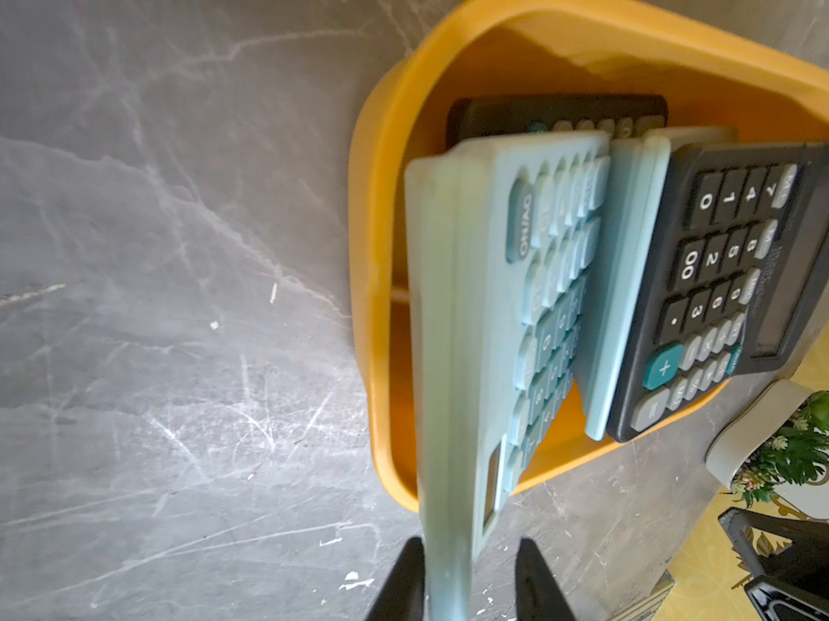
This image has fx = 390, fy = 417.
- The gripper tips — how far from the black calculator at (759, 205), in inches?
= 6.7
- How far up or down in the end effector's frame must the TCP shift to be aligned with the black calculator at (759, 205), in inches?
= up by 2.4
